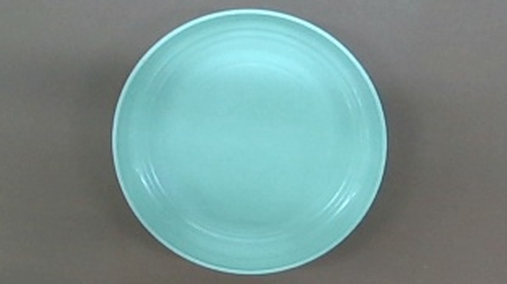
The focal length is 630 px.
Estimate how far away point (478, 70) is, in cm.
46.9
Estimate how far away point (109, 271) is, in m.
0.503
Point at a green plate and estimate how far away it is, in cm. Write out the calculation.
Location: (251, 125)
Endpoints: (154, 47), (343, 236)
Size in the image = √((343 - 154)² + (236 - 47)²) = 267 px
Actual size ≈ 19.6 cm
Distance from the camera = focal length × actual size / size in the image = 630 × 19.6 / 267 = 46.2 cm
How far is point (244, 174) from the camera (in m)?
0.479
